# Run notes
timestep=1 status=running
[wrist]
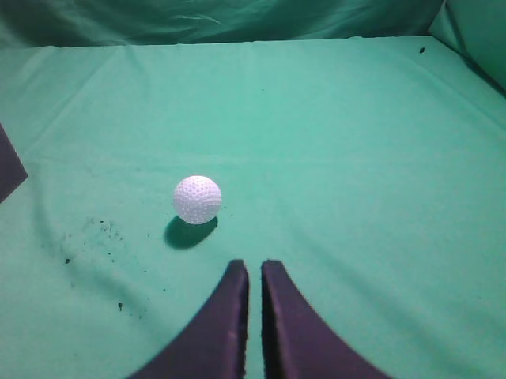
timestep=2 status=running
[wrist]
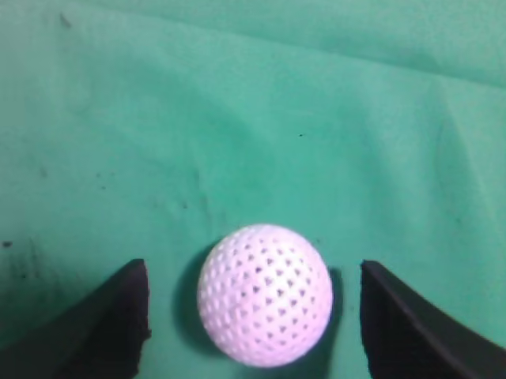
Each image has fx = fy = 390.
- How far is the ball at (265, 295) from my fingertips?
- 18 millimetres
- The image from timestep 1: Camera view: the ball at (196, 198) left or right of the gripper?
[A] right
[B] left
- [B] left
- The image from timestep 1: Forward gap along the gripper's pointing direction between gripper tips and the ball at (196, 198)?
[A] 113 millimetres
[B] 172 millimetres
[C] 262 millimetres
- [B] 172 millimetres
